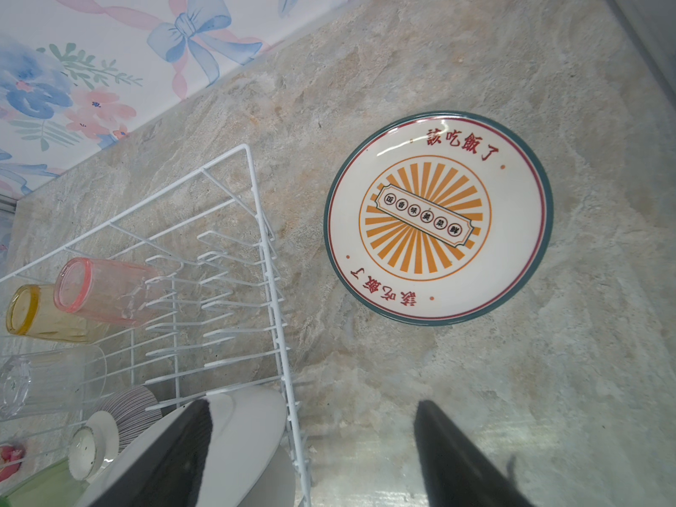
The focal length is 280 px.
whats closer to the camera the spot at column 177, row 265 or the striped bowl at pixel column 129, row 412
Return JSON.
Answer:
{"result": "striped bowl at pixel column 129, row 412"}
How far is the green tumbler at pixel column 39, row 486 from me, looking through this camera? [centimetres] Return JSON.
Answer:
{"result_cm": 28.0}
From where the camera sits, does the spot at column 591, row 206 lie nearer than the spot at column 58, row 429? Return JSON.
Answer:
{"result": true}
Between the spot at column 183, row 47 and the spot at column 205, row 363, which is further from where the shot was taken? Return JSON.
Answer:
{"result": "spot at column 183, row 47"}
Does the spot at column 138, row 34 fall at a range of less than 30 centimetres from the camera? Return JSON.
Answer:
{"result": false}
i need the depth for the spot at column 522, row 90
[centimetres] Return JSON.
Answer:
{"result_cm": 31.3}
